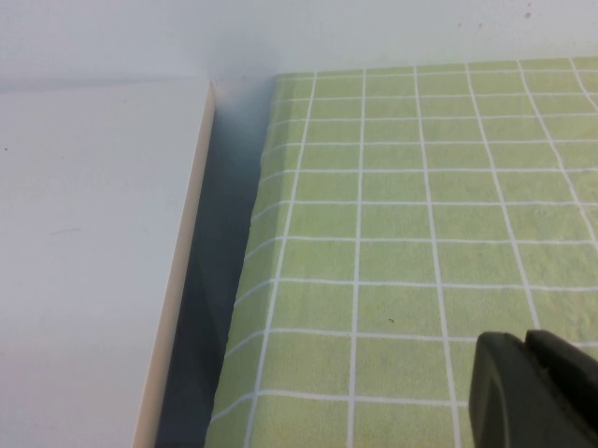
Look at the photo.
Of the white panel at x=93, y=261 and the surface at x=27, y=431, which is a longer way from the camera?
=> The white panel at x=93, y=261.
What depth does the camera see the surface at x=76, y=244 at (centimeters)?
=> Roughly 39.1 cm.
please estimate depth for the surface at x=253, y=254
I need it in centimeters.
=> Roughly 37.5 cm.
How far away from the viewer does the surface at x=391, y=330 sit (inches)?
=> Roughly 12.2 in.
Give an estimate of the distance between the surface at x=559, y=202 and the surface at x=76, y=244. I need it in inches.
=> Roughly 13.0 in.
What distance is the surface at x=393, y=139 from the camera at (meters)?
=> Roughly 0.458 m.
